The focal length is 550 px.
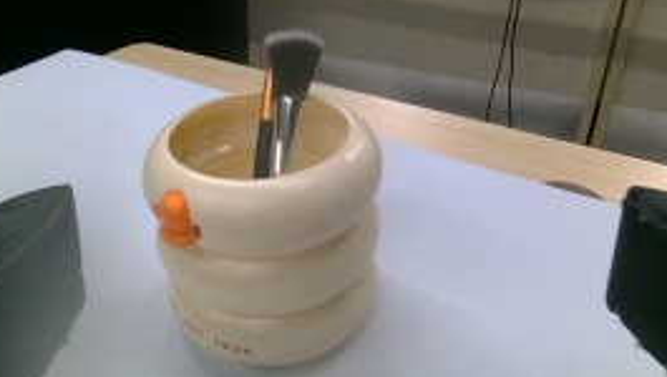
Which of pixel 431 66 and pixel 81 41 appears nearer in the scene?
pixel 81 41

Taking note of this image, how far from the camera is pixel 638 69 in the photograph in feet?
4.411

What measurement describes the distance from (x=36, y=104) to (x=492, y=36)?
1.232 meters

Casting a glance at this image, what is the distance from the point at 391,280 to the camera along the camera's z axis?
296 mm

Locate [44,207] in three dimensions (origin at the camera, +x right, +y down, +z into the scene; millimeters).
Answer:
(-42, 3, 76)

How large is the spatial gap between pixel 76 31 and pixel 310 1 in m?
0.727

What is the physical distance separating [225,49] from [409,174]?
1187 millimetres

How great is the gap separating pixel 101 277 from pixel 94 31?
1.155 meters

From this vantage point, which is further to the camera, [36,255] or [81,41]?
[81,41]

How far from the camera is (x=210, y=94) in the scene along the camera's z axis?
19.46 inches

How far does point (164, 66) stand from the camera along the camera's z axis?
2.010 ft

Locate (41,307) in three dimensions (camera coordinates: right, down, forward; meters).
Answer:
(-0.041, 0.017, 0.073)

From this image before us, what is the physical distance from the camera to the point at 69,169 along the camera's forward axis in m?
0.391

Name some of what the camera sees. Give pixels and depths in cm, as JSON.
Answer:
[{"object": "brush", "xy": [285, 99], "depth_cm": 25.2}, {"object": "holder", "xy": [265, 232], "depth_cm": 20.0}]

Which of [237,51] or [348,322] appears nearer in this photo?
[348,322]

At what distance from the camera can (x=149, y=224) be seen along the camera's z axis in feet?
1.105

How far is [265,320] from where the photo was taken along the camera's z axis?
0.232 m

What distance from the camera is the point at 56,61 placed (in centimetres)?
57.5
